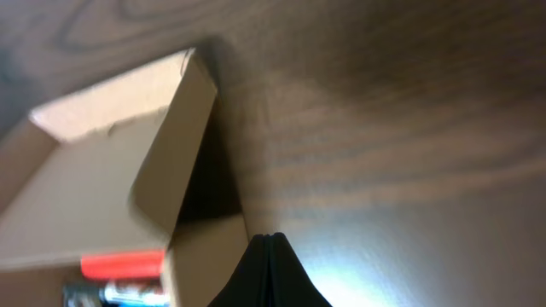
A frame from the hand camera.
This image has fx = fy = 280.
### What's the depth of the surface at (52, 273) in this frame?
[A] 25.2 centimetres [B] 43.6 centimetres
A

### Estimate how far from the lens the surface at (383, 262) is.
[A] 41.8 centimetres [B] 19.9 centimetres
B

### Tell which is farther away: the surface at (350, 47) or the surface at (122, 130).
[A] the surface at (122, 130) [B] the surface at (350, 47)
A

### Which of these two is further from the camera: the surface at (146, 83), the surface at (497, 163)?
[A] the surface at (497, 163) [B] the surface at (146, 83)
B

### Distance of the surface at (49, 38) from camera < 20 centimetres?
[A] No [B] Yes
A

### Checking: how far is the surface at (49, 38) from the surface at (52, 273)?
[A] 25.3 centimetres [B] 15.7 centimetres
A

